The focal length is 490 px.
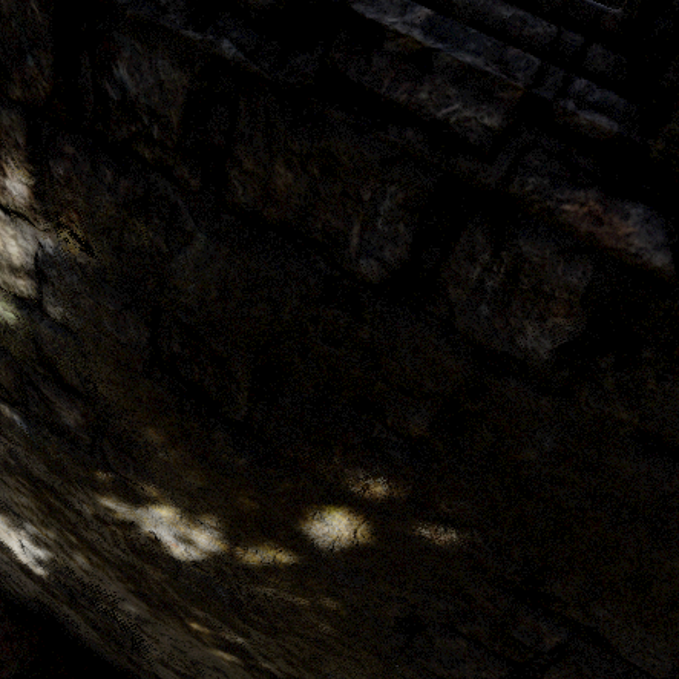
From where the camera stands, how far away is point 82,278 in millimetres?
1676

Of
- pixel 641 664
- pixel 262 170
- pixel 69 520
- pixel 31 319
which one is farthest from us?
pixel 69 520

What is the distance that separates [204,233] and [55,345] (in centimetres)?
103

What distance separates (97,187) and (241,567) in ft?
6.01

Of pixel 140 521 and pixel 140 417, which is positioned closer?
pixel 140 417

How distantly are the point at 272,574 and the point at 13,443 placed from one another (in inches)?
62.9

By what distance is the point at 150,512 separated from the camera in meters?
2.51

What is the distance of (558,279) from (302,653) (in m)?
2.51

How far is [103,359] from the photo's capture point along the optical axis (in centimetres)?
191

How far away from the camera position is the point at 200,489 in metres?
2.17

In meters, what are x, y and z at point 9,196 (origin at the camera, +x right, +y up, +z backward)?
(-1.07, 0.47, -1.61)

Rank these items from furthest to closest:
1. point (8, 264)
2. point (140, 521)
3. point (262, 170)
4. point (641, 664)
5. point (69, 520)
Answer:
point (69, 520)
point (140, 521)
point (8, 264)
point (641, 664)
point (262, 170)

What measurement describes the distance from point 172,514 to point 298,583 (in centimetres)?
67

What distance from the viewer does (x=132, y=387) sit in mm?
1932

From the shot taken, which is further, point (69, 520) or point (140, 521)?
point (69, 520)

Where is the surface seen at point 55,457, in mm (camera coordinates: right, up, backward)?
(-1429, -580, -2613)

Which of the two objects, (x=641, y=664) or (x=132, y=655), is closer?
(x=641, y=664)

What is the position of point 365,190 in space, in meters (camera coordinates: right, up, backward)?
(0.06, 0.34, -1.07)

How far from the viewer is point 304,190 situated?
1139mm

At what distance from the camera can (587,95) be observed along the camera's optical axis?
2.66ft

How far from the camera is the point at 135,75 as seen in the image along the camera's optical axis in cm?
115

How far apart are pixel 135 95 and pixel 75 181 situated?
38 centimetres

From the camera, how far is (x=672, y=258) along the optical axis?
83cm
